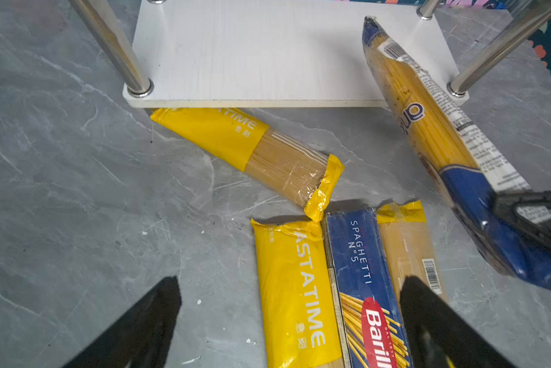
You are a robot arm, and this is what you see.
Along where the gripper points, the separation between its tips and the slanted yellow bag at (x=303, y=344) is 9 cm.
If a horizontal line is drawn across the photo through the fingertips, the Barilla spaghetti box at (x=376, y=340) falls below it.
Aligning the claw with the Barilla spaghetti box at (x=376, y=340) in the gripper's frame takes 9 cm right and 20 cm down.
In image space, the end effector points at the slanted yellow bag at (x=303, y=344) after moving down.
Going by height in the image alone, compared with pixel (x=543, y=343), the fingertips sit higher.
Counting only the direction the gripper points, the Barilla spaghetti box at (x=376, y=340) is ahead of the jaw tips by 9 cm.
